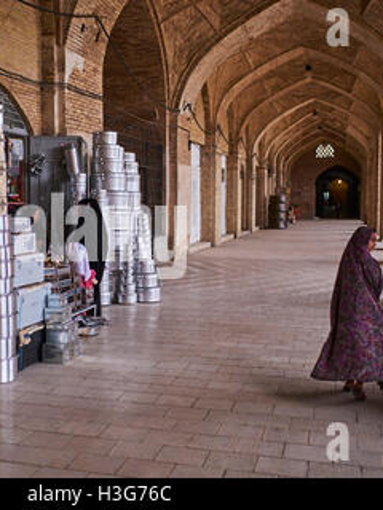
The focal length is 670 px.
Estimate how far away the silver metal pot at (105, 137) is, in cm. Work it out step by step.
Edges: (92, 137), (118, 137)
Physical size ≈ 37.1 cm
Size in pixels = 118 - 92 = 26 px
Depth = focal length · physical size / size in pixels = 670 · 37.1 / 26 = 956.0 cm
